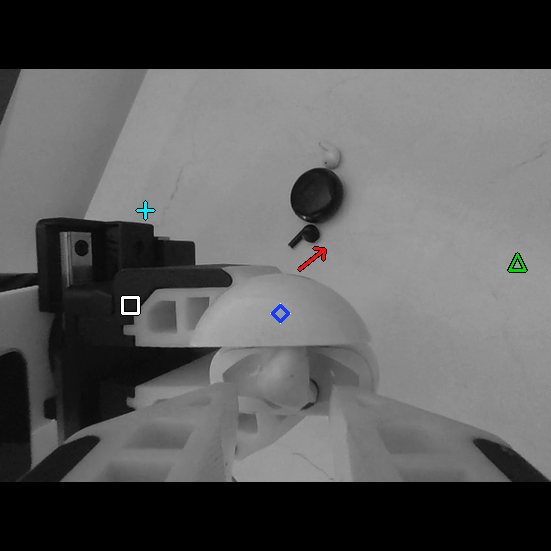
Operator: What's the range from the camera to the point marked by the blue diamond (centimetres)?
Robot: 8.8
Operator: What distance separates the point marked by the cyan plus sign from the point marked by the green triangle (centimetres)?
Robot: 43.3
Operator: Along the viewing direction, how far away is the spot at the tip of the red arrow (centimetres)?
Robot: 31.5
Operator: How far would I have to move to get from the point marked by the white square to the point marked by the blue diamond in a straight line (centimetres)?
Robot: 6.1
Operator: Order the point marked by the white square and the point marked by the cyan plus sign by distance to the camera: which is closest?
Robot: point marked by the white square
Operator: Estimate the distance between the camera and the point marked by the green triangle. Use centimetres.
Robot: 23.0
